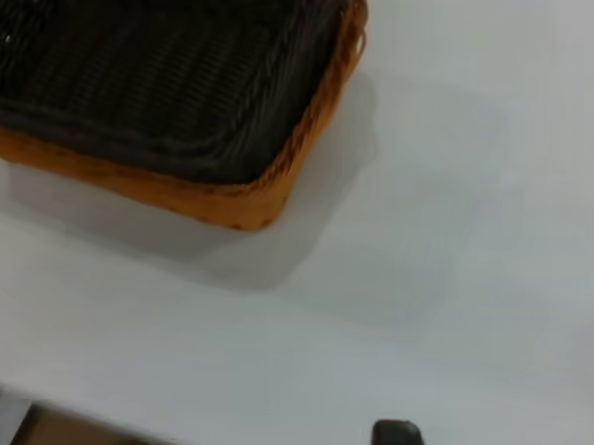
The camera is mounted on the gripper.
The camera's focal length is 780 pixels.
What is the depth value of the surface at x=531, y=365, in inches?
18.8 in
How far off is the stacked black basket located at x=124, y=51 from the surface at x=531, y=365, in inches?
15.5 in
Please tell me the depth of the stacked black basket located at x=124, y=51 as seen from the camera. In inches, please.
25.1 in
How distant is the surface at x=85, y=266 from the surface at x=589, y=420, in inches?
13.7 in
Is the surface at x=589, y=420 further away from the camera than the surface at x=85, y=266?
no
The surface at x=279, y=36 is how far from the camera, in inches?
18.3 in
